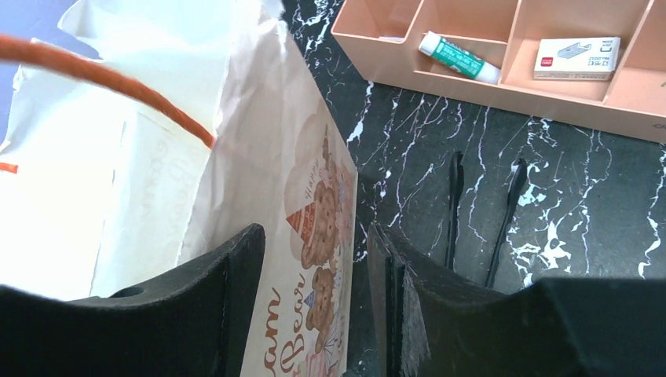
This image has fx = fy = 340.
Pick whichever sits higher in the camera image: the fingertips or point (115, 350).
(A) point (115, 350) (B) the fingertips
B
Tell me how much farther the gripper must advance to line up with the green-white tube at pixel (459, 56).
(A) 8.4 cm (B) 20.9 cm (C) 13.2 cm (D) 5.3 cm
B
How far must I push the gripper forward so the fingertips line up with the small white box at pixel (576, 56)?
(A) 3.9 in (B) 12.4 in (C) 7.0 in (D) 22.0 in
C
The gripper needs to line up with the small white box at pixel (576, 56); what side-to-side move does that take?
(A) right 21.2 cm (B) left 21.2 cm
A
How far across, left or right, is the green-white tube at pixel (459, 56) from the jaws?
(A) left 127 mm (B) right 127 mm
B
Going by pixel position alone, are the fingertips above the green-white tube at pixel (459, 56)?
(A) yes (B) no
B
